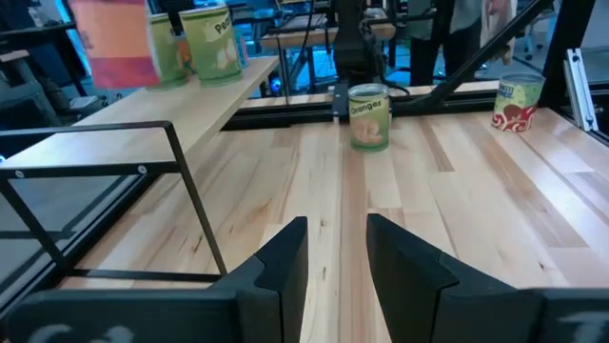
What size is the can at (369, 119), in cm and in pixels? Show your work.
True size: about 10.9 cm
Opposite edges: (368, 84), (370, 150)
Apparent size = sqrt((370 - 368)^2 + (150 - 84)^2) = 66 px
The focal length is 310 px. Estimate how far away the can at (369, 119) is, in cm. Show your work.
Distance from the camera = focal length * true size / apparent size = 310 * 10.9 / 66 = 51.2 cm
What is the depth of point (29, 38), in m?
3.030
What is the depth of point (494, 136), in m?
0.526
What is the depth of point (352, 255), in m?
0.340
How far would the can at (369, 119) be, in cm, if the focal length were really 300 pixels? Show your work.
Distance from the camera = focal length * true size / apparent size = 300 * 10.9 / 66 = 49.5 cm
